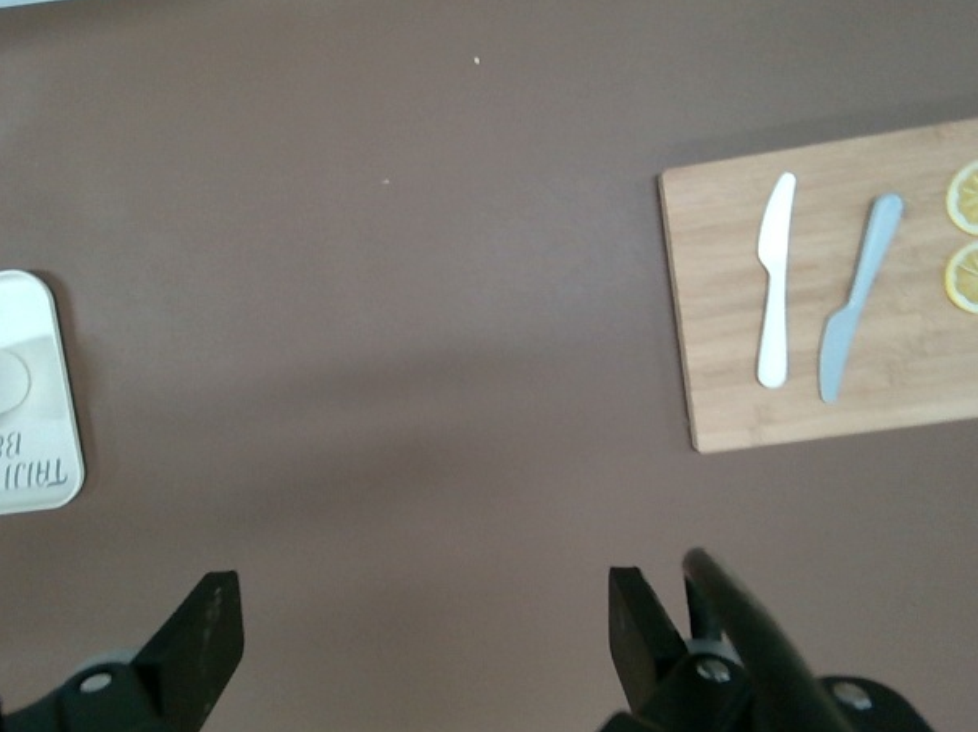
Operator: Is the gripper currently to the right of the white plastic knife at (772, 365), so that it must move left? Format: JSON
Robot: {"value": false}
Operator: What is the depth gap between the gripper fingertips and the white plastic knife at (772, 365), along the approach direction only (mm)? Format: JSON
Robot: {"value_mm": 347}
